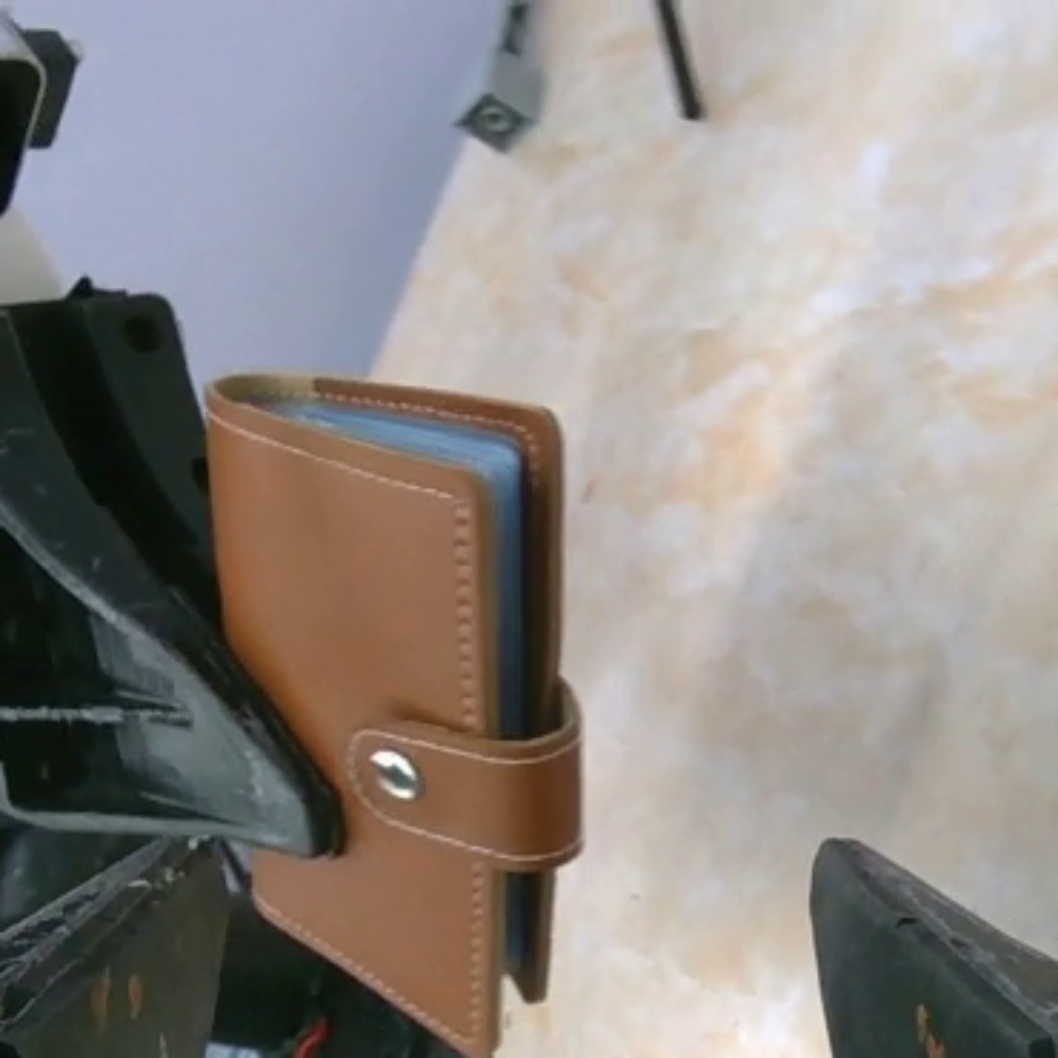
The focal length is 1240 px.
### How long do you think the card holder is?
about 11.1cm

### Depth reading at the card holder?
about 18.3cm

